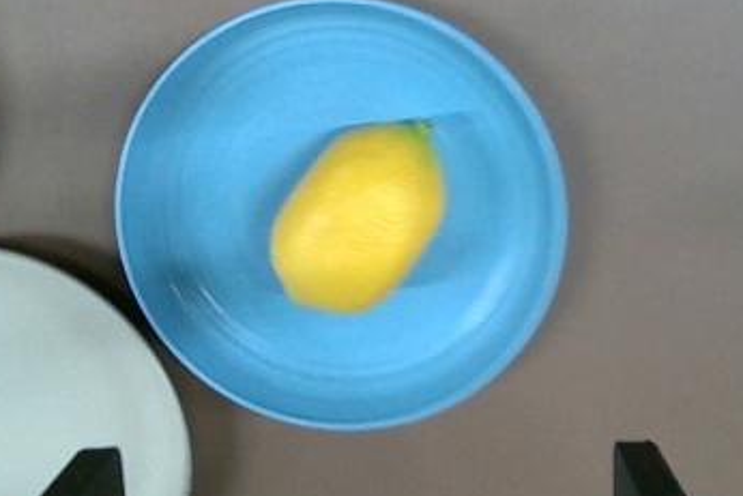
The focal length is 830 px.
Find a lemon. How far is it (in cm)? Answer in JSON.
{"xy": [361, 215], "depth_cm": 30.8}
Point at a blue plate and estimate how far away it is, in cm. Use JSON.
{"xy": [237, 119], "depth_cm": 36.5}
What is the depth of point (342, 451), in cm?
39.3
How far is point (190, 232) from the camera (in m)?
0.365
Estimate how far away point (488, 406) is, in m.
0.387
